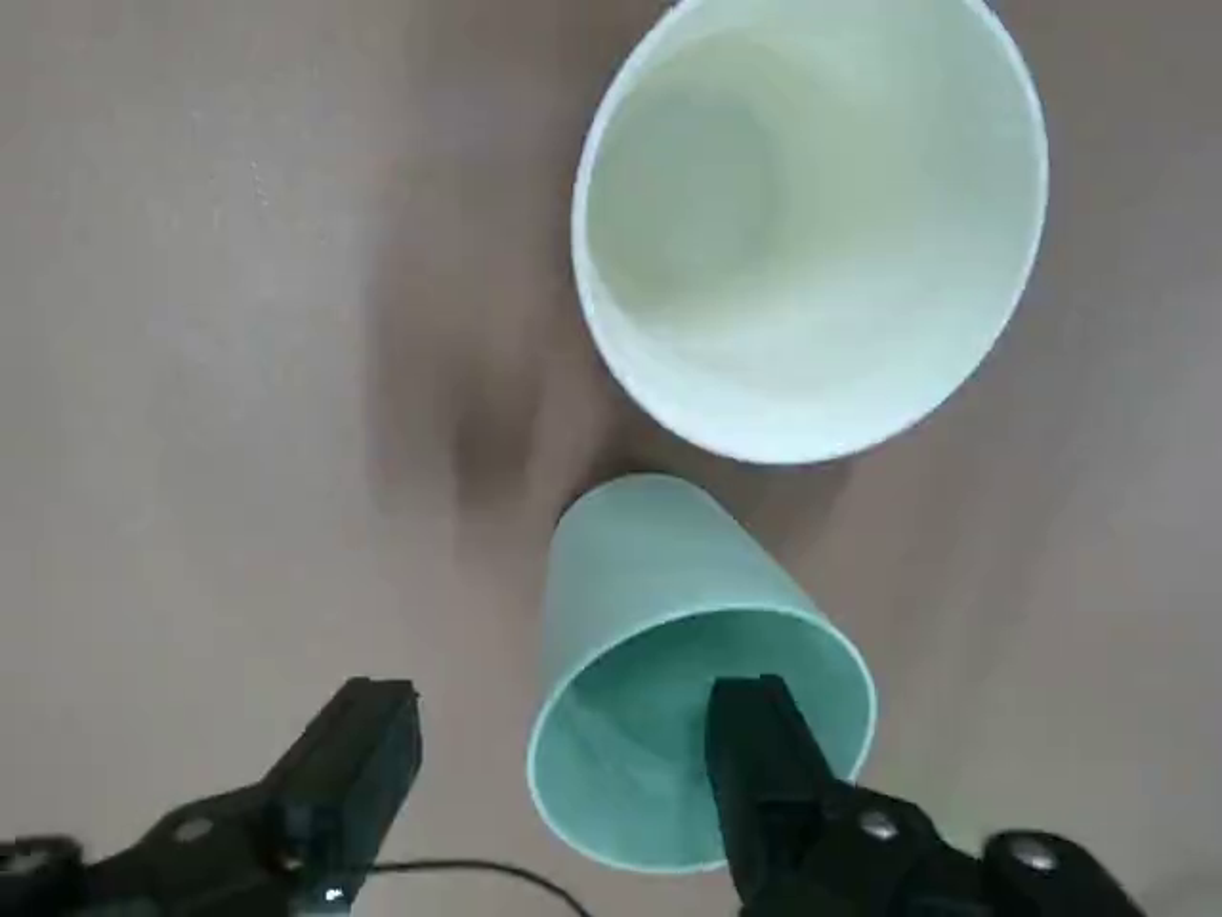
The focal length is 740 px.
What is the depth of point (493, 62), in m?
0.168
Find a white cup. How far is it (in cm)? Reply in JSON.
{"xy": [812, 191], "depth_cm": 17.8}
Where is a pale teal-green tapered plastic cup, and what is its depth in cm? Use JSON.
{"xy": [663, 600], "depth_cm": 14.4}
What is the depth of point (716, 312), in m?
0.192
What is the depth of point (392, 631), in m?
0.226
